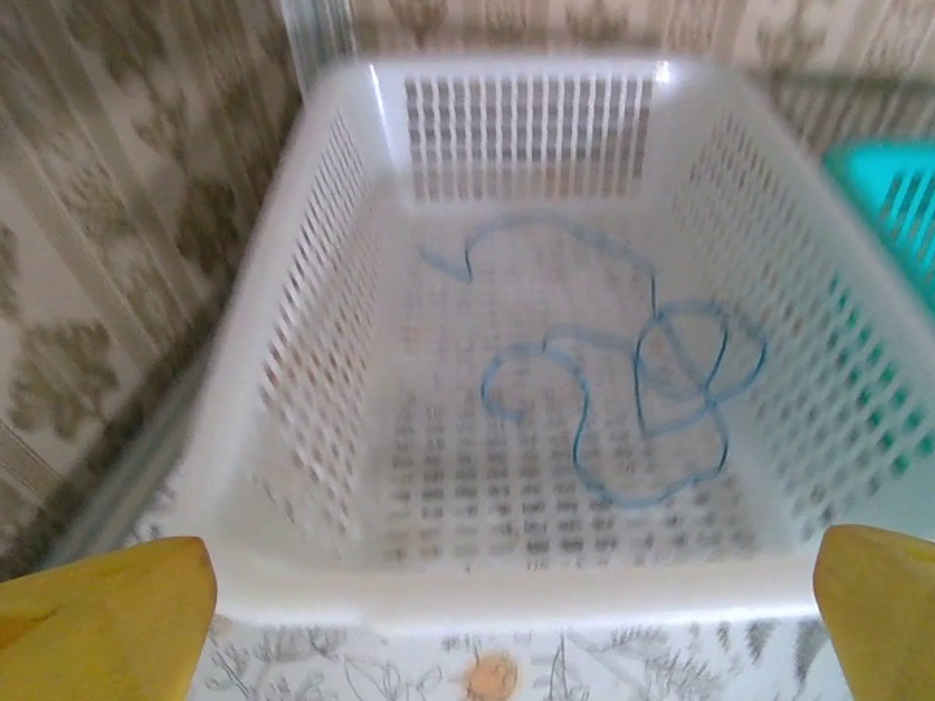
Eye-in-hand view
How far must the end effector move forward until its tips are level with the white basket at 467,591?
~0.047 m
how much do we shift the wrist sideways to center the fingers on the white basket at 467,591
0.011 m left
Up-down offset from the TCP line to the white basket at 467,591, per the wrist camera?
0.059 m down
